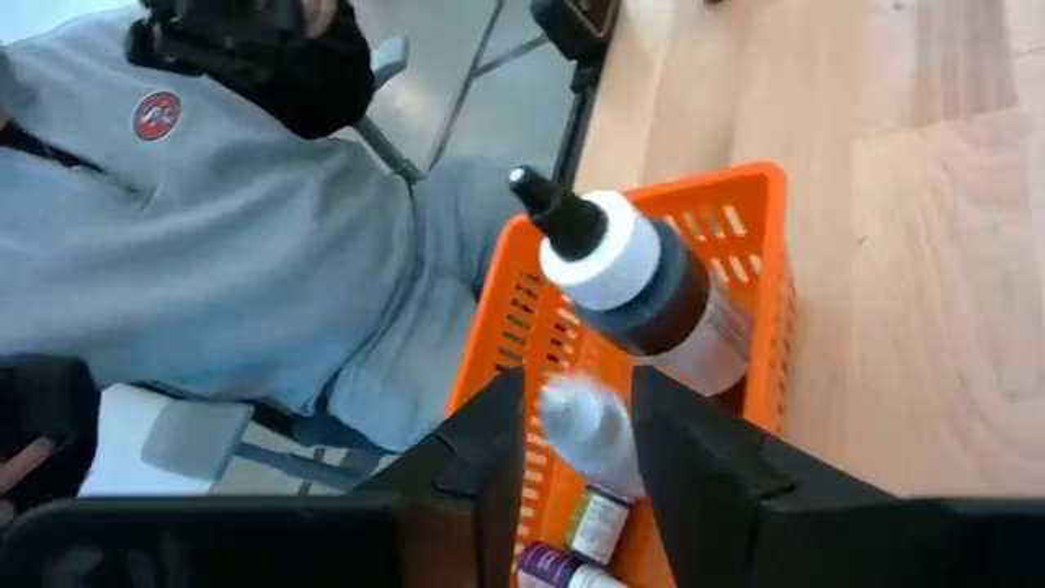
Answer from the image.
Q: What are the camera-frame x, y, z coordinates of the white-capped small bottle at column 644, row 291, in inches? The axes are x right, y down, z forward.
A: (1.2, -0.1, 5.1)
